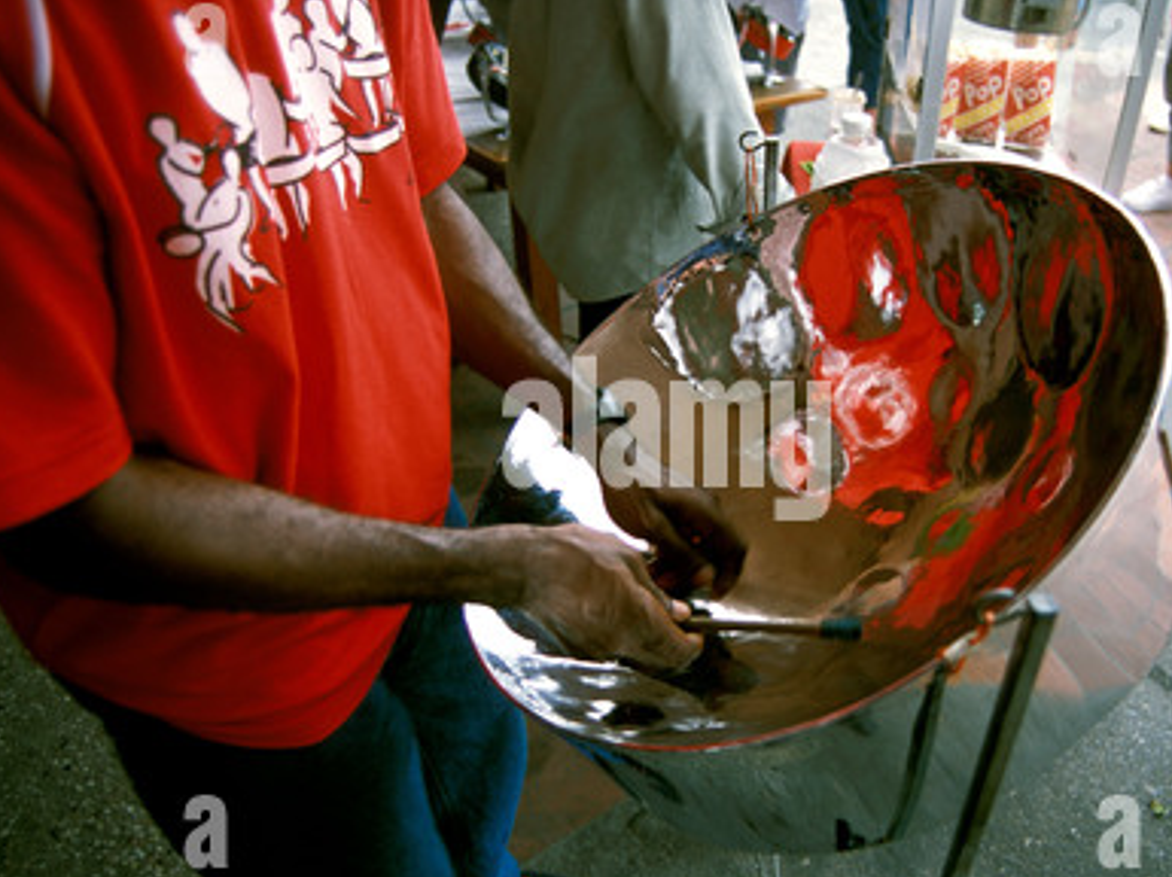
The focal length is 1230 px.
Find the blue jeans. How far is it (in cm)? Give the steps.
Pixel: (357, 784)
Endpoints: (153, 814), (525, 756)
Span in the image = √((525 − 153)² + (814 − 756)²) = 376 px
True span ≈ 32.7 cm
Depth = focal length × true span / span in the image = 1230 × 32.7 / 376 = 107.0 cm
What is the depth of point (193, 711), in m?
0.913
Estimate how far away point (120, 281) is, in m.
0.765
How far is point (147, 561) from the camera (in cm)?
78.9
